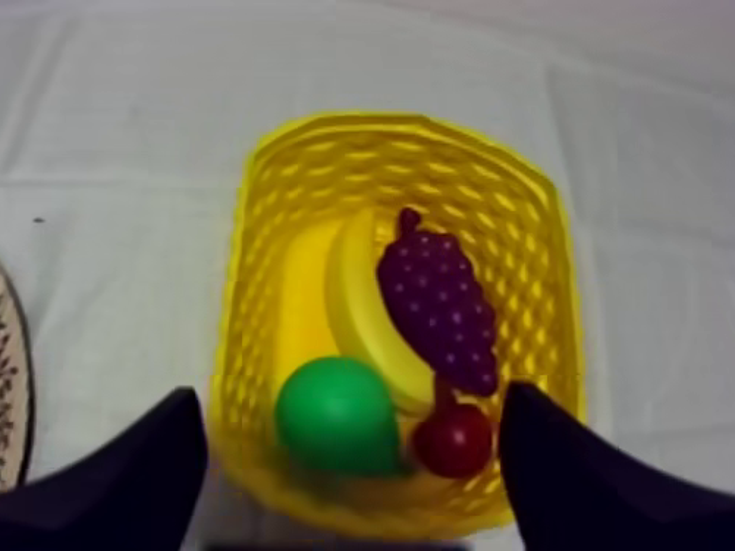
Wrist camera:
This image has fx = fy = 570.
Input: Locate a small red fruit with one point.
Output: [454, 441]
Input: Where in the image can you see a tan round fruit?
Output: I don't see any tan round fruit in this image.
Input: What distance is pixel [247, 471] from the camera at? Reply in plain English.
Output: Pixel [247, 471] appears at a camera distance of 22.2 cm.
Input: From where this photo was taken, how far away is the long yellow toy banana? Reply in plain English.
Output: Looking through the camera, the long yellow toy banana is about 33.6 cm away.
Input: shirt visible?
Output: No
